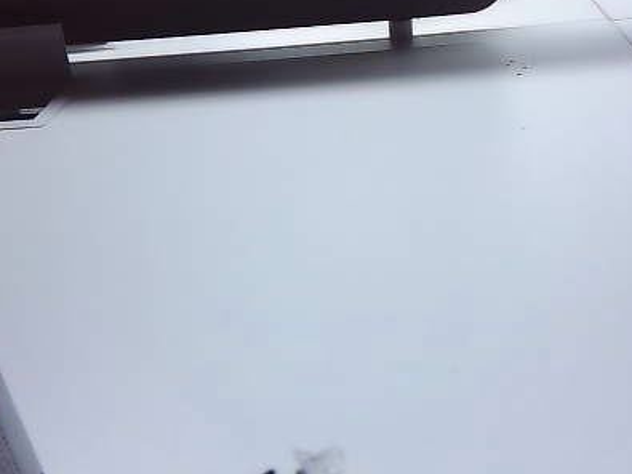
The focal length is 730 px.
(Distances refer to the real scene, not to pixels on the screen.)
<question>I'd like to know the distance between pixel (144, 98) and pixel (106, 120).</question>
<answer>approx 1.9 inches</answer>
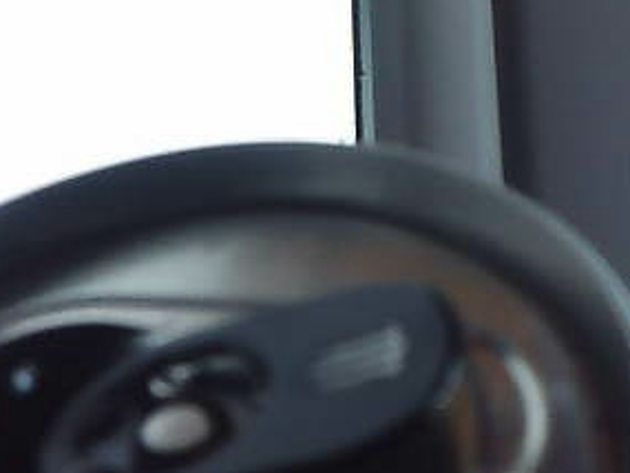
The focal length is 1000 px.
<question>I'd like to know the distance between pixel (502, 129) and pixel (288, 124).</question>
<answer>approx 7.5 inches</answer>
